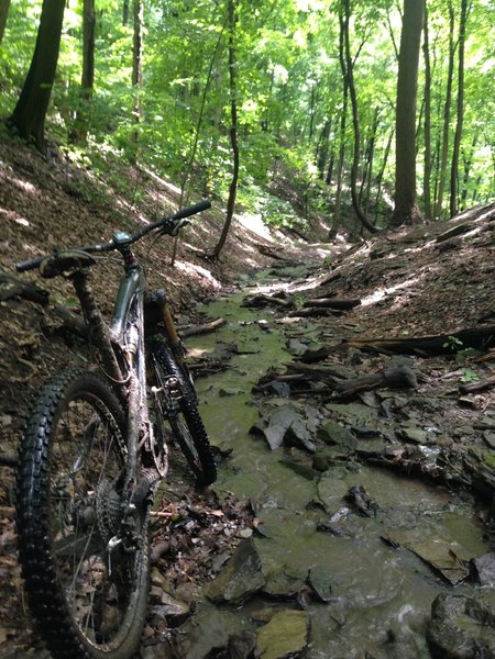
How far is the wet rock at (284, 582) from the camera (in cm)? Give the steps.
Edges: (264, 582), (305, 582)
Physical size ~ 23.0 cm
Apparent size = 305 - 264 = 41 px
Focal length ~ 460 px
Depth = focal length * physical size / apparent size = 460 * 23.0 / 41 = 258.0 cm
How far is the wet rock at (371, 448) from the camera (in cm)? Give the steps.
Edges: (355, 448), (387, 447)
Physical size ~ 27.1 cm
Apparent size = sqrt((387 - 355)**2 + (448 - 447)**2) = 32 px
Depth = focal length * physical size / apparent size = 460 * 27.1 / 32 = 389.6 cm
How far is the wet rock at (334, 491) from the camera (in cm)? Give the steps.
Edges: (333, 469), (333, 513)
Physical size ~ 32.8 cm
Apparent size = 513 - 469 = 44 px
Depth = focal length * physical size / apparent size = 460 * 32.8 / 44 = 342.9 cm
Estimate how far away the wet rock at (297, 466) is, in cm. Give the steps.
Edges: (283, 454), (316, 475)
Physical size ~ 32.5 cm
Apparent size = sqrt((316 - 283)**2 + (475 - 454)**2) = 39 px
Depth = focal length * physical size / apparent size = 460 * 32.5 / 39 = 383.3 cm
